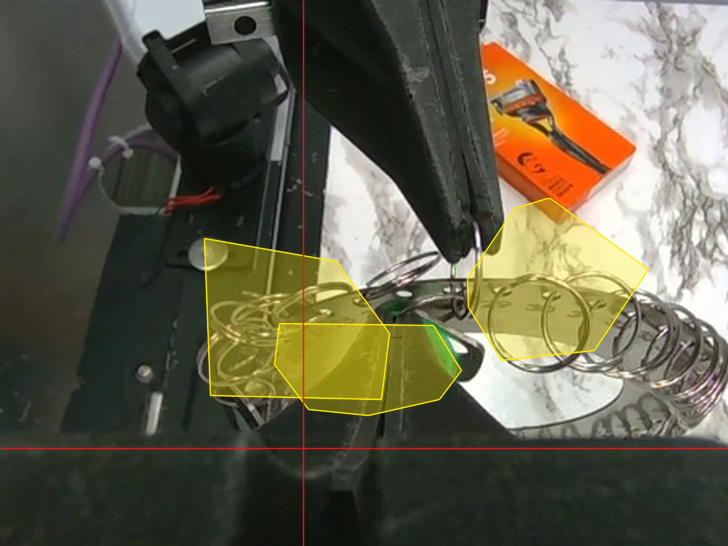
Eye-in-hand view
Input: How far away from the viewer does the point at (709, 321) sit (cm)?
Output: 47.1 centimeters
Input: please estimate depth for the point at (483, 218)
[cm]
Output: 12.7 centimeters
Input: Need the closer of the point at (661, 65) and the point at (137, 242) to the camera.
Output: the point at (137, 242)
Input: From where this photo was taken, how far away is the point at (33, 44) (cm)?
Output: 63.0 centimeters
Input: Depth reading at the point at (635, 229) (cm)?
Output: 51.4 centimeters
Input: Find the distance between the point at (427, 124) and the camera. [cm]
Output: 12.4 centimeters
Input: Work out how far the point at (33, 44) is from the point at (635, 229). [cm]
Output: 59.2 centimeters
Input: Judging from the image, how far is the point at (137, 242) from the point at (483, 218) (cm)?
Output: 43.8 centimeters
